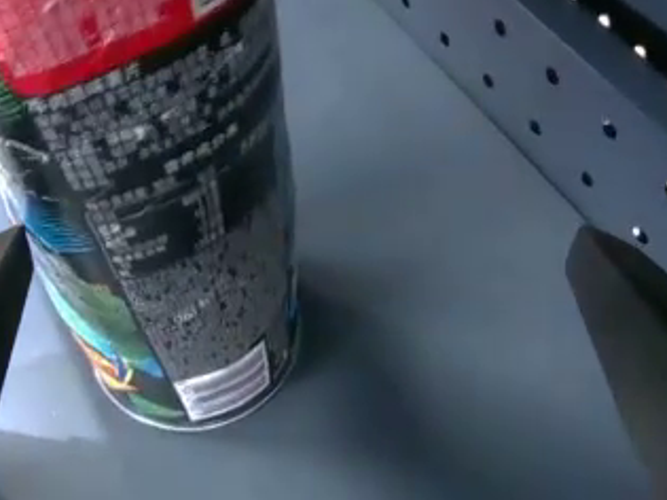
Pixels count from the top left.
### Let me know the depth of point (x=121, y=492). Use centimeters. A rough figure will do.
21 cm

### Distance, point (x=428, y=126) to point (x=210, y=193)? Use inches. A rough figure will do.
6 in

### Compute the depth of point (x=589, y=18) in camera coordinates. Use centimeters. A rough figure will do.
22 cm

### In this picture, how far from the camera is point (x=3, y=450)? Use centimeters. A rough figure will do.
21 cm

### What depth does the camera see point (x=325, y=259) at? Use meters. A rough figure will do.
0.24 m

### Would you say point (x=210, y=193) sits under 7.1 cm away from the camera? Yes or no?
no

